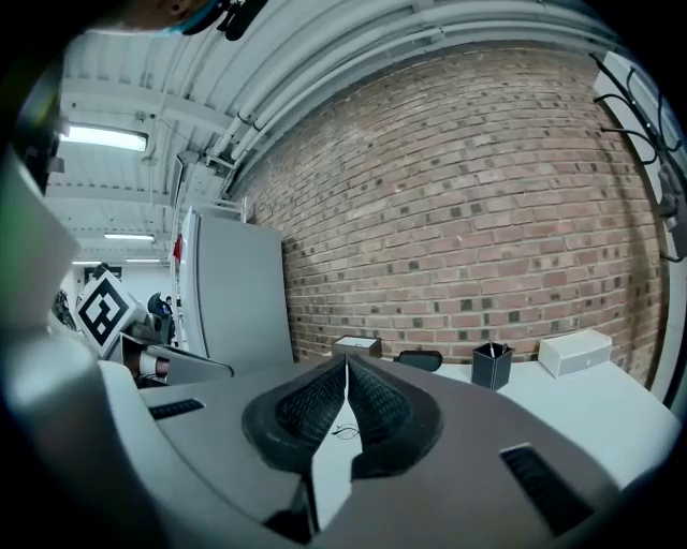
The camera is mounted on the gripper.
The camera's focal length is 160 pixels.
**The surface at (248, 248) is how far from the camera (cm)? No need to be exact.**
roughly 80 cm

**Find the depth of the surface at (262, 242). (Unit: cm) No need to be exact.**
roughly 87 cm

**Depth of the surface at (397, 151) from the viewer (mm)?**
roughly 632 mm

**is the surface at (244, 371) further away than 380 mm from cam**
yes

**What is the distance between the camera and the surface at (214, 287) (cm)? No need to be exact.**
roughly 63 cm

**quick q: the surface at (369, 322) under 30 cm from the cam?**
no

